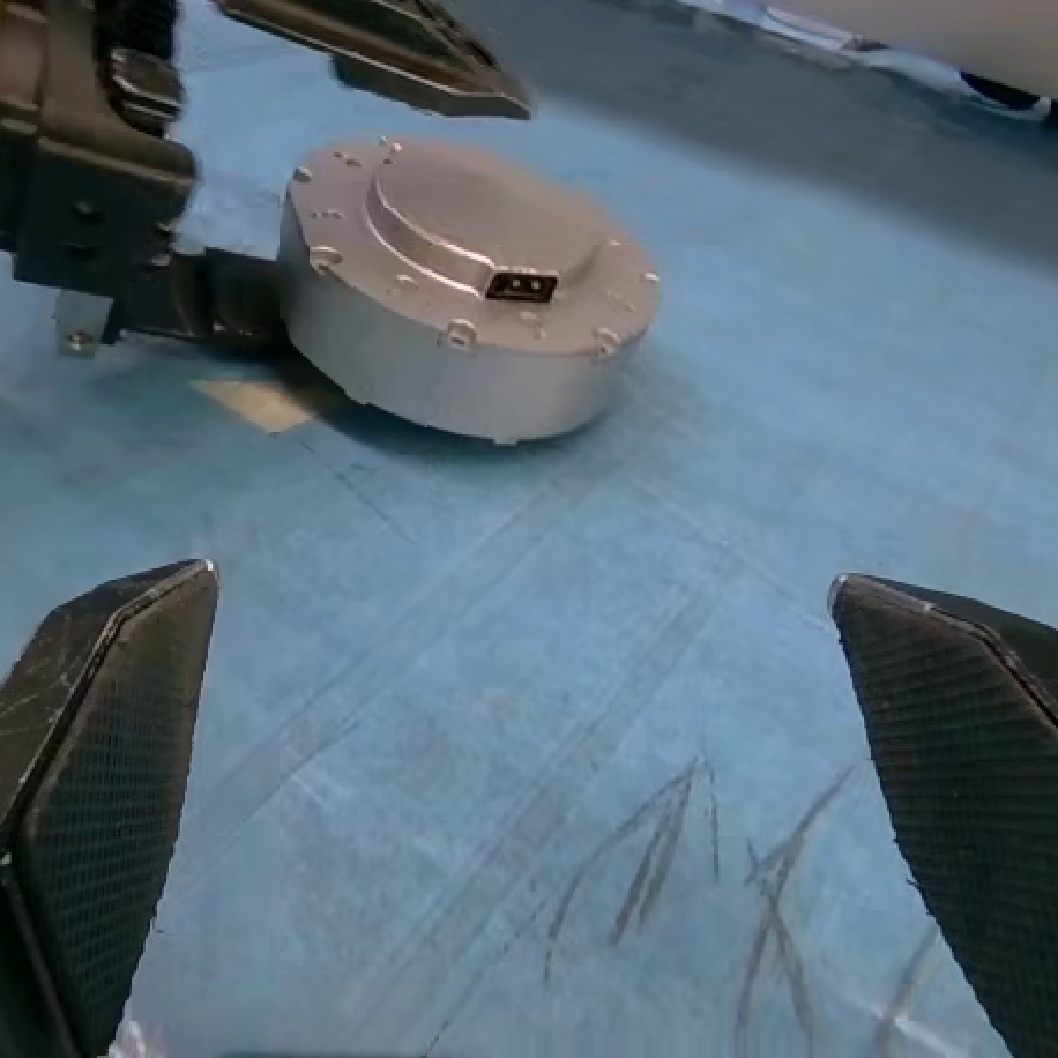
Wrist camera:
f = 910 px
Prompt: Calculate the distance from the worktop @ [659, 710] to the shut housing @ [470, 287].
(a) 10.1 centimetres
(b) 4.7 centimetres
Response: (a) 10.1 centimetres

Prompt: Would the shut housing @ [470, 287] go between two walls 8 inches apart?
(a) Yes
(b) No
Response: (a) Yes

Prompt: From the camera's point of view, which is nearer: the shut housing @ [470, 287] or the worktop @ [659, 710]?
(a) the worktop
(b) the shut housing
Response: (a) the worktop

